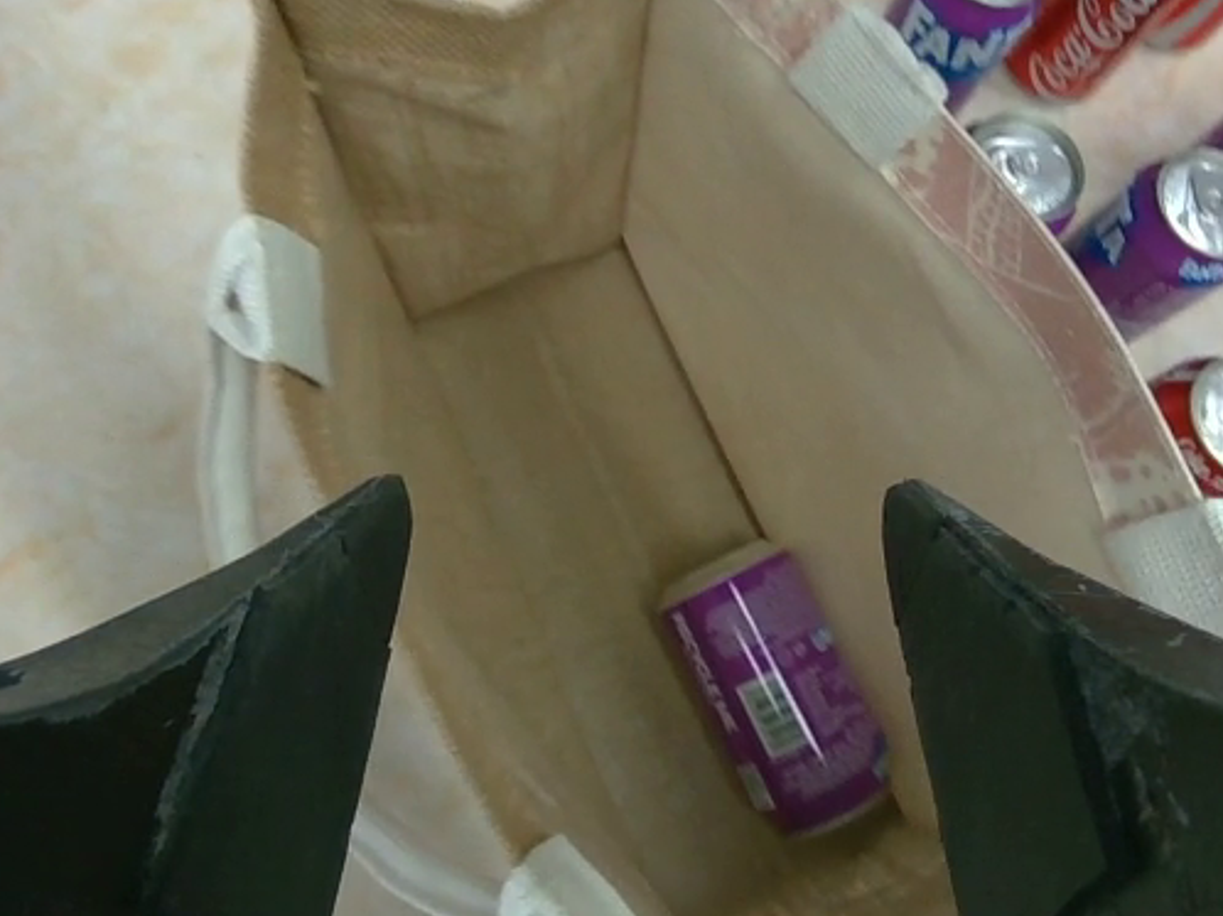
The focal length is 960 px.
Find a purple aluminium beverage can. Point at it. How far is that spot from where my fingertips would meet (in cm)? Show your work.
Where the fingertips would meet: pixel (647, 505), depth ≈ 14.9 cm
Purple aluminium beverage can: pixel (1187, 227), depth ≈ 41.7 cm
Ahead = object depth − fingertip depth = 41.7 − 14.9 = 26.8 cm
Right of the fingertips ≈ 23.9 cm
Down from the fingertips ≈ -8.7 cm
Total distance = √(ahead² + right² + down²) = √(26.8² + 23.9² + (-8.7)²) = 36.9 cm
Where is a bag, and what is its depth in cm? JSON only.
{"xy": [642, 259], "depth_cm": 47.8}
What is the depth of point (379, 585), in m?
0.134
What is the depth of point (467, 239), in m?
0.399
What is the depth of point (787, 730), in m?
0.385
